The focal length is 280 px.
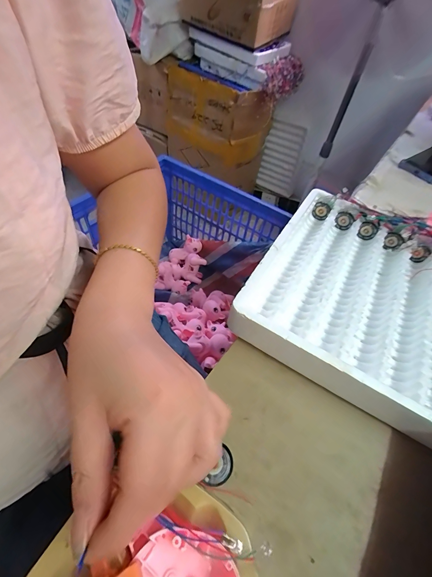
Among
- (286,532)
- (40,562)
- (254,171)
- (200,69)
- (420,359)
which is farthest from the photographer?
(254,171)

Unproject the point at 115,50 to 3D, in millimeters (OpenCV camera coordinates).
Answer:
(-67, -159, 185)

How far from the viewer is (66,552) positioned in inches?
5.74

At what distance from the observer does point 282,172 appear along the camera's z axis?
1.555m

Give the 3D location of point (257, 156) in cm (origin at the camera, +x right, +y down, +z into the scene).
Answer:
(20.8, -66.1, 139.2)

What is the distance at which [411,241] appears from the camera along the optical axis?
33.8 centimetres

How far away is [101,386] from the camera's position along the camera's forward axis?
0.444 feet

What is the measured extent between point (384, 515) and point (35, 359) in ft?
0.946

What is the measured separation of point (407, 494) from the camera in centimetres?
21.8

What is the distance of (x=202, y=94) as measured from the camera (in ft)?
3.772

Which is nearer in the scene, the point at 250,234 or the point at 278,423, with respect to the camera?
the point at 278,423

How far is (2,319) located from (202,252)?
1.113 meters

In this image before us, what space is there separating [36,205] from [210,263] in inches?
43.55

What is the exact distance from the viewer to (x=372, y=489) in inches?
8.18

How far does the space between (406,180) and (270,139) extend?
45.41 inches

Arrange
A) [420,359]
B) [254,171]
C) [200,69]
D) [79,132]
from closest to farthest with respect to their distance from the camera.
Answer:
[79,132] → [420,359] → [200,69] → [254,171]

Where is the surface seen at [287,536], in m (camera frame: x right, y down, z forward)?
(0.049, 0.168, 0.188)

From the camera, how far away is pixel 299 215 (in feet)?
1.129

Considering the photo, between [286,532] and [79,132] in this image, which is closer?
[286,532]

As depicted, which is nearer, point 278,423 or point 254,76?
point 278,423

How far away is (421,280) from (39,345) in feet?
1.303

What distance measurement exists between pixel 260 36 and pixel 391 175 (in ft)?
2.725

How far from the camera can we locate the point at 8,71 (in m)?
0.143
